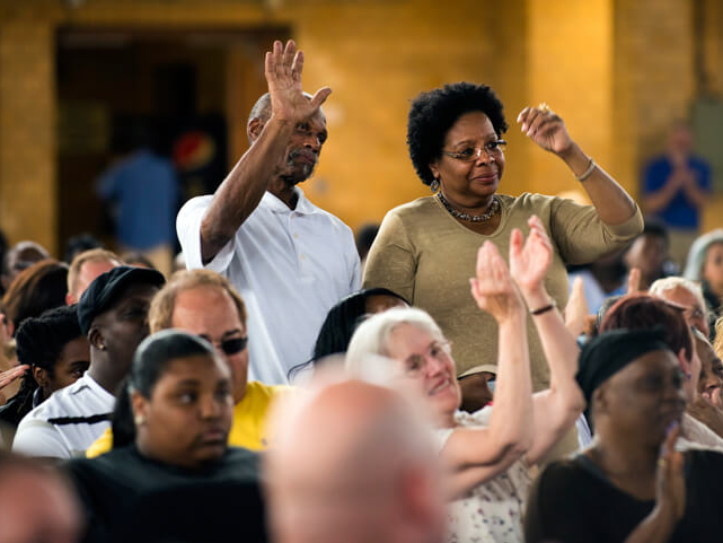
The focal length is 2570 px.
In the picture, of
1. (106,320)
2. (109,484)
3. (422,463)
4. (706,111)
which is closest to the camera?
(422,463)

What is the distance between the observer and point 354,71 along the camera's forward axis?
21697 mm

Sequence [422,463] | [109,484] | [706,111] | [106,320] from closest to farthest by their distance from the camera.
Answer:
[422,463], [109,484], [106,320], [706,111]

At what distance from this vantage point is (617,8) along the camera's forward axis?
2008cm

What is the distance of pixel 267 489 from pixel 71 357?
9.52 feet

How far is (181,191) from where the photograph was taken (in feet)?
82.0

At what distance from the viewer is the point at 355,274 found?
766 centimetres

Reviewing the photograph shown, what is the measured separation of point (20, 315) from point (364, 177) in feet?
39.7

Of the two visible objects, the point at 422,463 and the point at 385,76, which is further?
the point at 385,76

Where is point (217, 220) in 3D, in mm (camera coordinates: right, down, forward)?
(-381, -134, 6793)

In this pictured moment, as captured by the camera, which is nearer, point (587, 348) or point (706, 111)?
point (587, 348)

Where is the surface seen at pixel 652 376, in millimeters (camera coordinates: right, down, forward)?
(590, 213, 5219)

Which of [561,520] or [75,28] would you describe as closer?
[561,520]

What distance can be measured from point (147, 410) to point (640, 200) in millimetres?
15236

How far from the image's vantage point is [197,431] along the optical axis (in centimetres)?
493

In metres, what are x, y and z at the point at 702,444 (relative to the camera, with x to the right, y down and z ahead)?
(0.79, 0.40, 6.00)

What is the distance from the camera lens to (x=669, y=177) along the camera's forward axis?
19971 mm

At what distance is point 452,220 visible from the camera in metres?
7.25

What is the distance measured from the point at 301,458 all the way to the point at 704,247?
33.7ft

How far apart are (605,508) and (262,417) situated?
1082 mm

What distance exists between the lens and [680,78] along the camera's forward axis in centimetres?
2046

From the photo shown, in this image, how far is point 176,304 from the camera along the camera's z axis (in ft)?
19.5

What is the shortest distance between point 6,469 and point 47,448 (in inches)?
112
